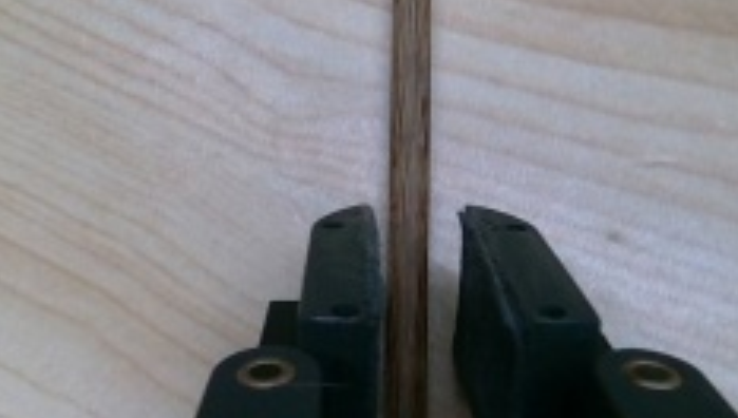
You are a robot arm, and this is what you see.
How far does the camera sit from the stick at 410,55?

I'd say 12.9cm.

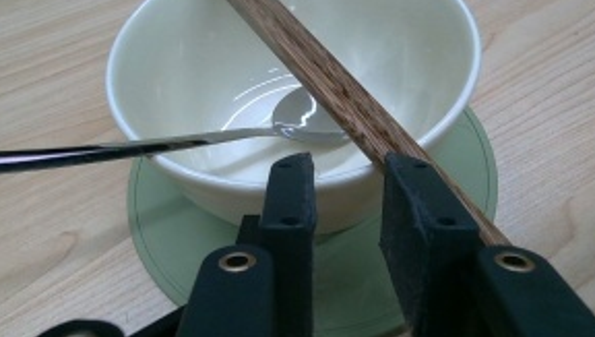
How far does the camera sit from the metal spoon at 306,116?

I'd say 22.0cm.

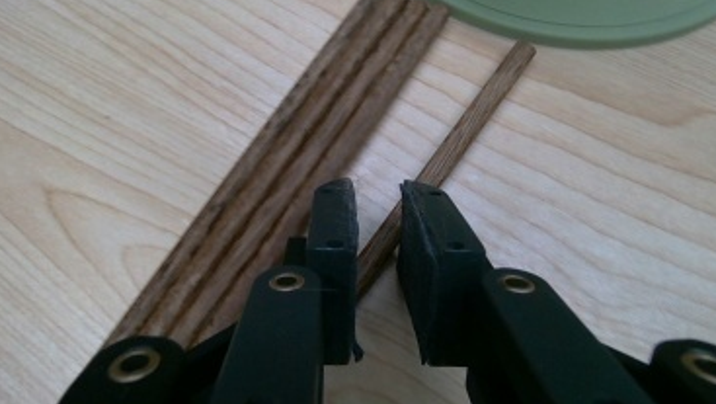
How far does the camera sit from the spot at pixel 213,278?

I'd say 10.7cm.

